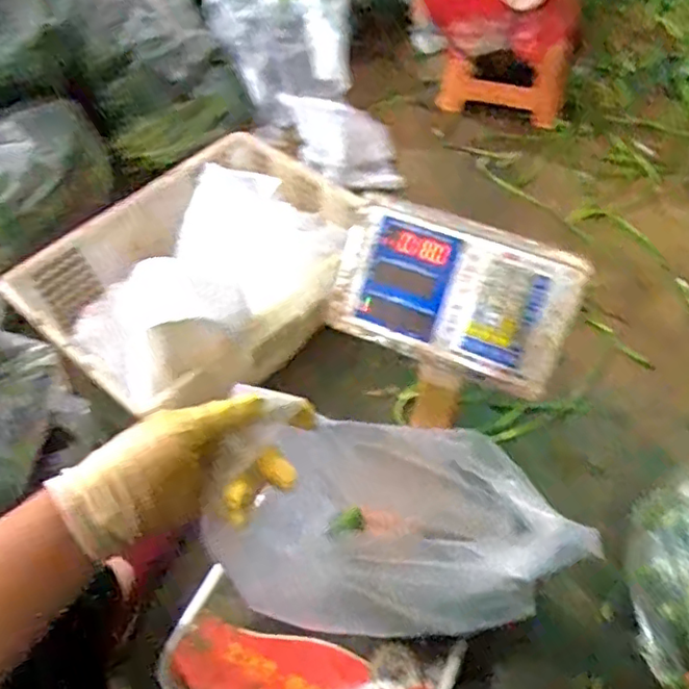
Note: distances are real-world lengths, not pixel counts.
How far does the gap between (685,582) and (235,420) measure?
43.5cm

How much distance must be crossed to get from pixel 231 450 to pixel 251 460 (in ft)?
0.053

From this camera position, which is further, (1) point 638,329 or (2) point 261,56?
(2) point 261,56

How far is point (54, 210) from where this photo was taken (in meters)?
1.221

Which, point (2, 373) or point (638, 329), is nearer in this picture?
point (2, 373)

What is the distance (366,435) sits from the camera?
55.9cm

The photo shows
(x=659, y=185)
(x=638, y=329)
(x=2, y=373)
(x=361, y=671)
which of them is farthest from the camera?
(x=659, y=185)

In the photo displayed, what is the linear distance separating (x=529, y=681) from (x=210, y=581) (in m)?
0.392

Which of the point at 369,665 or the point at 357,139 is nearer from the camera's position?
the point at 369,665

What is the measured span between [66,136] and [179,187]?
0.280 metres

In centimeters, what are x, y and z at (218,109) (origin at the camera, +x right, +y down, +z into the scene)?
(-29.0, -54.1, 152.2)

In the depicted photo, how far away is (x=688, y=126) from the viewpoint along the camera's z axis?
4.517 ft

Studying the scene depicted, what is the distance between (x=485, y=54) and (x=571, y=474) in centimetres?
97.8

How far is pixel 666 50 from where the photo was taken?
1.646m

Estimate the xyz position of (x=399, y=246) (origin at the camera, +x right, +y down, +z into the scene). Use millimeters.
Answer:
(57, -102, 672)

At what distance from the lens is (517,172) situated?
1.348 m

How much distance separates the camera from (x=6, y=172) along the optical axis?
3.613 ft

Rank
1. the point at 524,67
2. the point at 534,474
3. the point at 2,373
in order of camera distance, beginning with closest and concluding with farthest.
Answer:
the point at 2,373
the point at 534,474
the point at 524,67

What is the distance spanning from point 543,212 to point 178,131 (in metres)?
0.776

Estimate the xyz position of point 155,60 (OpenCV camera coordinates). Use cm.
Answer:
(-37.4, -56.4, 132.3)

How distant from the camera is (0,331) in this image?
32.37 inches

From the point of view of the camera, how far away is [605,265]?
1124mm

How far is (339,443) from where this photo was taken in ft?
1.816
